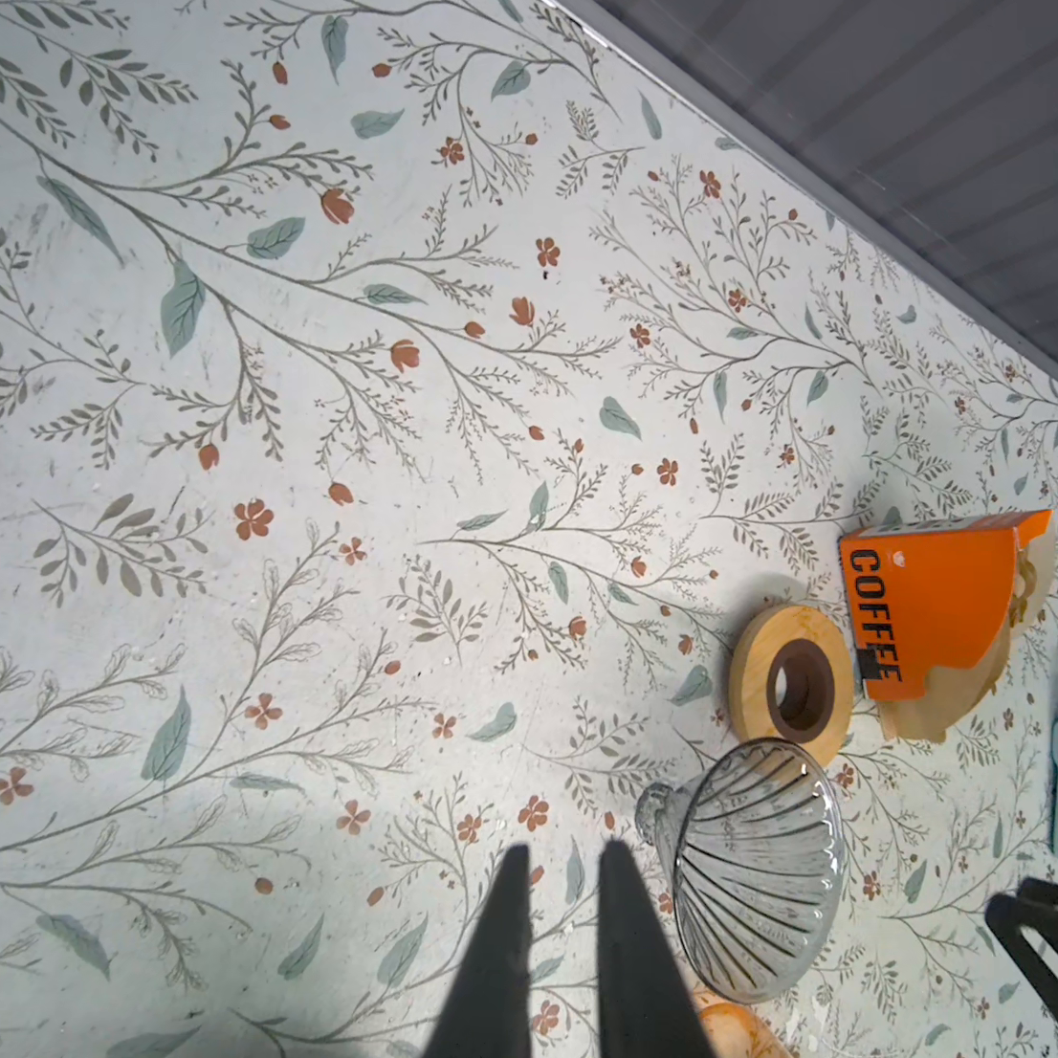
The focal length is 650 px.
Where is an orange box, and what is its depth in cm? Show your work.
Pixel: (942, 586)
Edge pixels: (944, 521), (967, 711)
Size in pixels = √((967 - 944)² + (711 - 521)²) = 191 px
True size ≈ 11.6 cm
Depth = focal length × true size / size in pixels = 650 × 11.6 / 191 = 39.5 cm
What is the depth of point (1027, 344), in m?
0.63
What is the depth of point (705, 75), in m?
0.47
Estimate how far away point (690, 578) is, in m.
0.41
